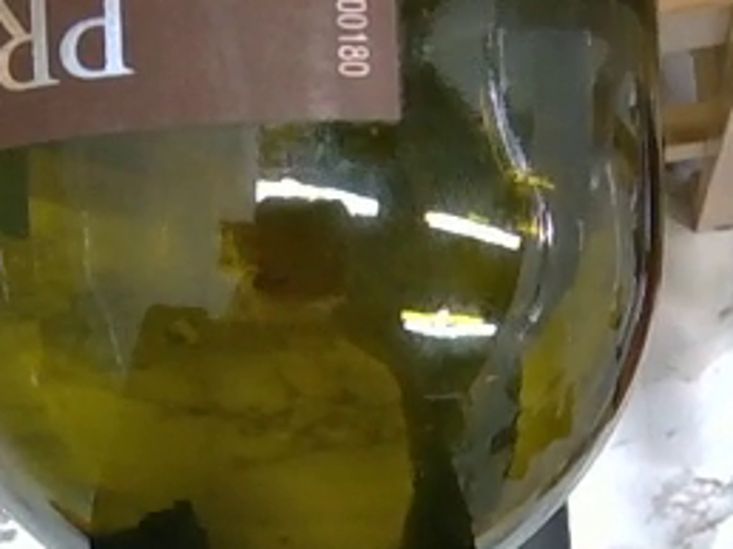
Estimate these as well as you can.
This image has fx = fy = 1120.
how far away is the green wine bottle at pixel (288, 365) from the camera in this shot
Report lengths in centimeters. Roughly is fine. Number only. 9
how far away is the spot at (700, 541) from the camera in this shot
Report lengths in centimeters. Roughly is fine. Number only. 35
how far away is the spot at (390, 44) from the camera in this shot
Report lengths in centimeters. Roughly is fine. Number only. 9
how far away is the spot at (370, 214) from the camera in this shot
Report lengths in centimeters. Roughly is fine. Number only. 9
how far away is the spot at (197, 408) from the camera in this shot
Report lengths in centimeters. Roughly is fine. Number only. 9
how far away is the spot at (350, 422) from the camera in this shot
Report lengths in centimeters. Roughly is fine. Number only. 9
